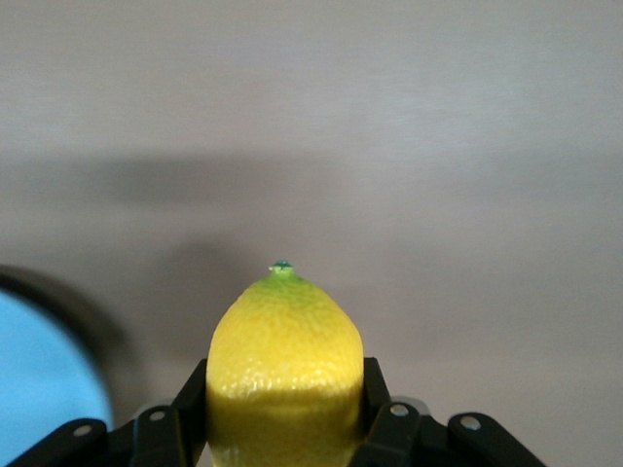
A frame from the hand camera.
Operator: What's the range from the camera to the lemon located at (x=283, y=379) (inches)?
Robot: 4.5 inches.
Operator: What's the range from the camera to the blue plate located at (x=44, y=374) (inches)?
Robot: 10.2 inches.
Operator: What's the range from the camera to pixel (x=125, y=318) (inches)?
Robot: 10.4 inches.
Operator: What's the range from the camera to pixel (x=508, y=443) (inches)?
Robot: 3.8 inches.
